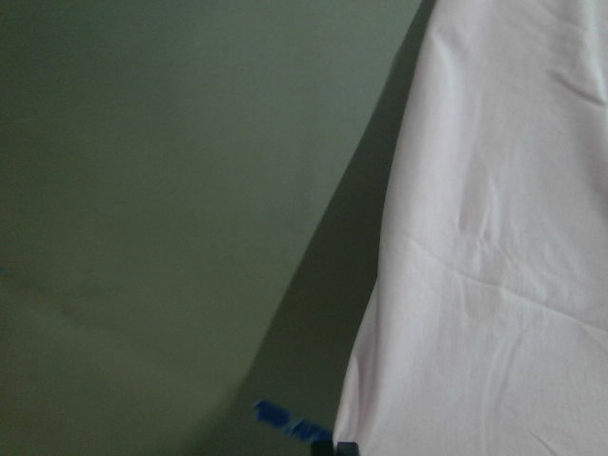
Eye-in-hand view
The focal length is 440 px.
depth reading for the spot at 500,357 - 0.271m.
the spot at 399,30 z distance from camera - 0.249m.
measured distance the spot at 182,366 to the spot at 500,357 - 0.188m.
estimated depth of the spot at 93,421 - 0.229m.
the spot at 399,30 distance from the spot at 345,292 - 0.150m.
